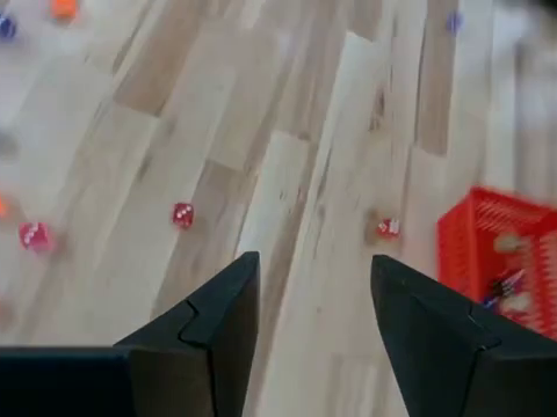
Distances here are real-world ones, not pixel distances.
how far is it point x=179, y=180 to point x=89, y=236

74 mm.

Compute the depth of point x=461, y=49 in camera coordinates.

435 mm.

Depth of point x=368, y=357 from the viewer?

294 mm.

Estimate the distance that separates point x=228, y=395 and point x=461, y=49.

482 mm.

